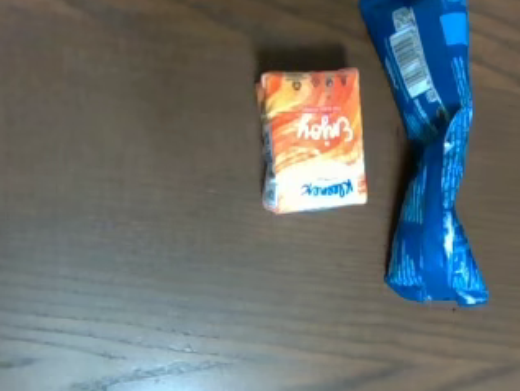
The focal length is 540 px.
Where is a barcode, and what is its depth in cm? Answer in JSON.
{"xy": [405, 45], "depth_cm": 29.2}
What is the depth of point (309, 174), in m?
0.276
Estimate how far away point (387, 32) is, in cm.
29.7
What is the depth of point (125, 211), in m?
0.289
